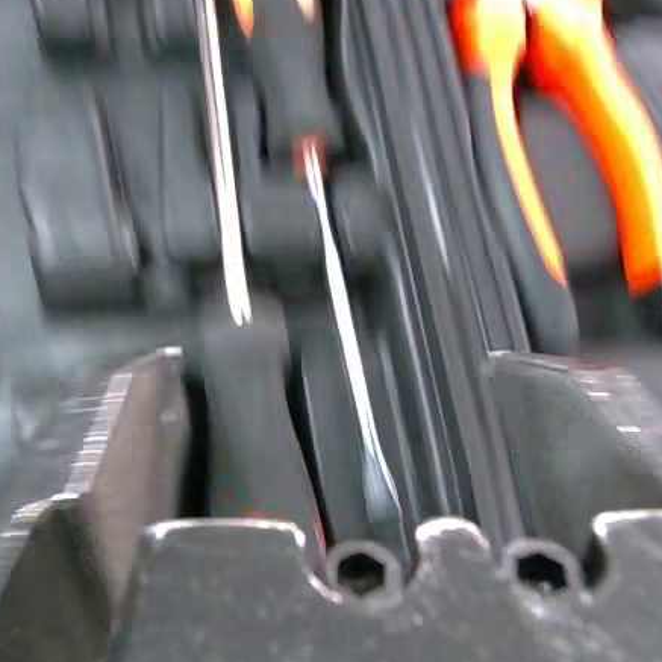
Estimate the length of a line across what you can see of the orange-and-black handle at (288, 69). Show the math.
Physical span ~ 1.8 cm
Opposite edges: (254, 75), (324, 63)
Span in the image = sqrt((324 - 254)**2 + (75 - 63)**2) = 71 px
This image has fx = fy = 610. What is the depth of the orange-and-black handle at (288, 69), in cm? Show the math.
Depth = focal length * physical span / span in the image = 610 * 1.8 / 71 = 15.5 cm
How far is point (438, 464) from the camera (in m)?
0.127
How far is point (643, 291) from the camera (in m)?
0.148
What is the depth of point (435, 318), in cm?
13.1
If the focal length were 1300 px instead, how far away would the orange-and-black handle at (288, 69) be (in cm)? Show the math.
Depth = focal length * physical span / span in the image = 1300 * 1.8 / 71 = 33.0 cm
